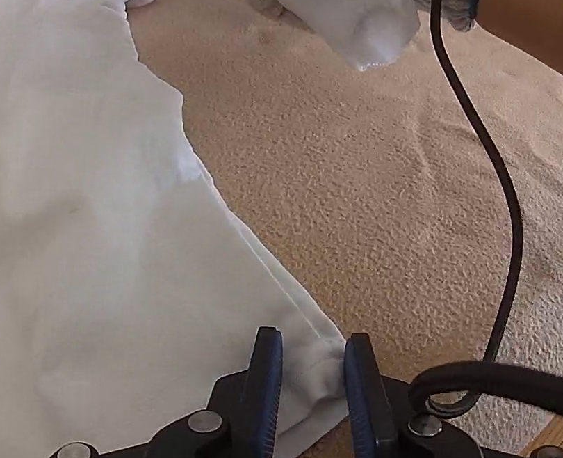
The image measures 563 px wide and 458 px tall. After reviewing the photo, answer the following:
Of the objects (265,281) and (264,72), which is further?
(264,72)

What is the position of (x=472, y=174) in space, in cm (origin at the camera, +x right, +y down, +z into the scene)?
(8.8, -2.5, 18.3)

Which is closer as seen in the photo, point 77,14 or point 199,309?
point 199,309

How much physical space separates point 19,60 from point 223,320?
226 mm

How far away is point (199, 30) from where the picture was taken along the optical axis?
0.870 feet

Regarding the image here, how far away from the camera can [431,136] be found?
0.658 ft

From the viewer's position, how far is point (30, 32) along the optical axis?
0.838 ft

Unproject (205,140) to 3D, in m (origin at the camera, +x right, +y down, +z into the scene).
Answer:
(-0.035, -0.040, 0.190)

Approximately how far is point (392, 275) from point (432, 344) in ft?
0.095

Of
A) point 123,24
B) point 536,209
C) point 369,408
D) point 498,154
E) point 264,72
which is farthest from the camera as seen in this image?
point 123,24

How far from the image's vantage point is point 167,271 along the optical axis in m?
0.143

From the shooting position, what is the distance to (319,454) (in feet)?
0.354

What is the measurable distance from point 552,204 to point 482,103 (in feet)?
0.269

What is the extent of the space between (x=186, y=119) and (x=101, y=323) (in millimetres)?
112

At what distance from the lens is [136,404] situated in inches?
4.55

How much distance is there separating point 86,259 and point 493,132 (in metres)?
0.205

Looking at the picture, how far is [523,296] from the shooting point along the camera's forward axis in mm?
141

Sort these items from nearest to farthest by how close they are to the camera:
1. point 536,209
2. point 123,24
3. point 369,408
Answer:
point 369,408 < point 536,209 < point 123,24

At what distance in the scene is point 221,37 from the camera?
0.847 feet

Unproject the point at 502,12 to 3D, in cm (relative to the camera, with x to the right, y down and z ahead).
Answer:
(8.3, -8.3, 13.2)

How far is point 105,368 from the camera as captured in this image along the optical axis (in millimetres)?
121

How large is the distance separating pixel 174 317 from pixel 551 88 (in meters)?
0.285
